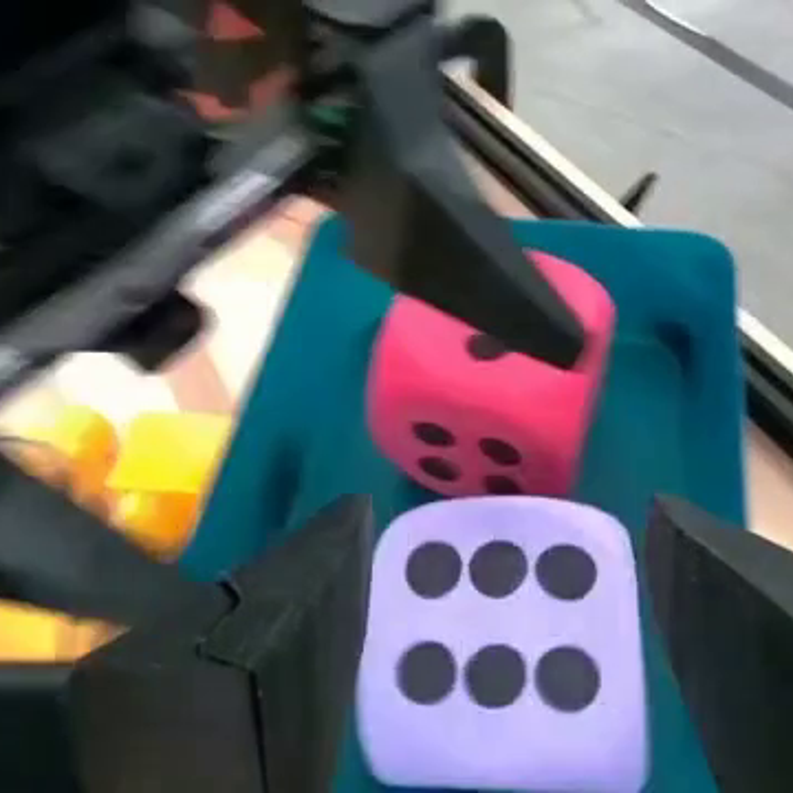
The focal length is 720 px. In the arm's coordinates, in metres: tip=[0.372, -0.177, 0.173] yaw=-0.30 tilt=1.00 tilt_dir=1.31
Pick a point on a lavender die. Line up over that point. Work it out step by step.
Lavender die: pixel (496, 628)
Where the gripper would land: (505, 696)
Error right in the picture: about -0.001 m
Error up in the picture: about 0.018 m
Picture right, in the arm's axes = (cos(yaw), sin(yaw)) = (cos(-0.30), sin(-0.30)) = (0.955, -0.296)
Picture up, in the arm's axes = (-sin(yaw), cos(yaw)) = (0.296, 0.955)
Move = error right * picture right + error up * picture up = -0.001 * (0.955, -0.296) + 0.018 * (0.296, 0.955) = (0.004, 0.017) m
Goal = tip + move = (0.372, -0.177) + (0.004, 0.017) = (0.376, -0.160) m
Distance to move = sqrt(0.004^2 + 0.017^2) = 0.017 m
Lined up to begin with (within 0.02 m)? 0.017 < 0.02, so yes
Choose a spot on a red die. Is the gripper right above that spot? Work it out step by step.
Red die: pixel (476, 397)
Where the gripper would land: (505, 696)
Error right in the picture: about -0.004 m
Error up in the picture: about 0.099 m
Picture right, in the arm's axes = (cos(yaw), sin(yaw)) = (cos(-0.30), sin(-0.30)) = (0.955, -0.296)
Picture up, in the arm's axes = (-sin(yaw), cos(yaw)) = (0.296, 0.955)
Move = error right * picture right + error up * picture up = -0.004 * (0.955, -0.296) + 0.099 * (0.296, 0.955) = (0.025, 0.096) m
Goal = tip + move = (0.372, -0.177) + (0.025, 0.096) = (0.397, -0.081) m
Distance to move = sqrt(0.025^2 + 0.096^2) = 0.099 m
Lined up (within 0.02 m)? 0.099 >= 0.02, so no
